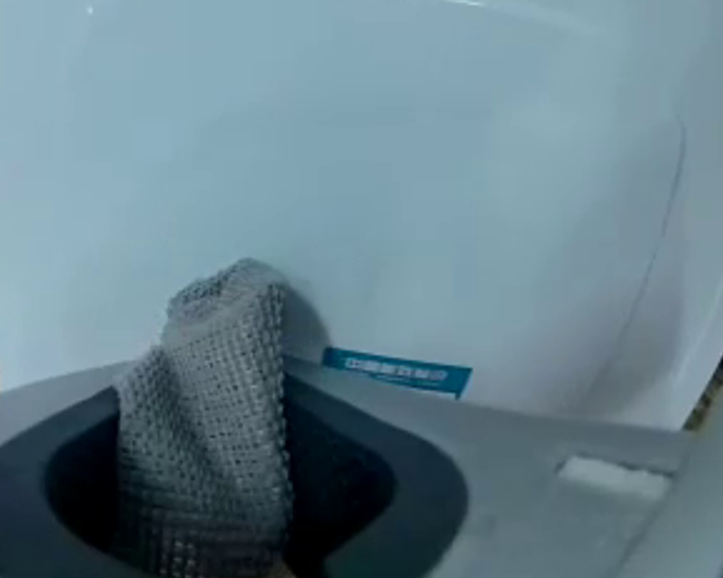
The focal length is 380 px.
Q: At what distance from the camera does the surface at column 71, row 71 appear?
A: About 67 mm from the camera.
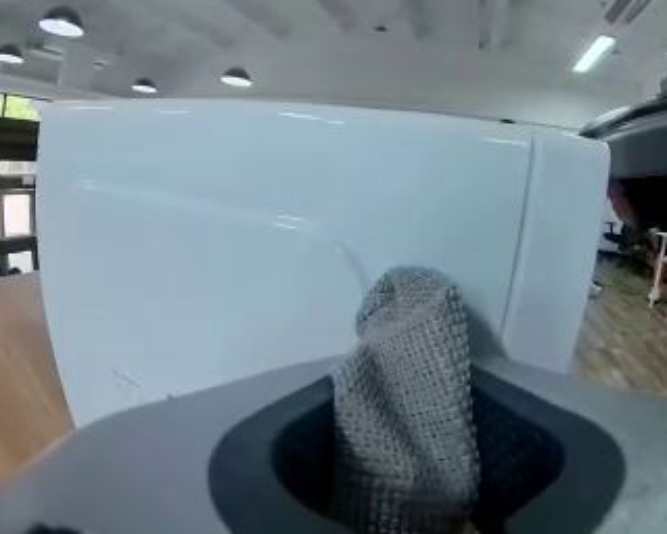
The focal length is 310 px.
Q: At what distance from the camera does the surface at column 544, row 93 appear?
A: About 4069 mm from the camera.
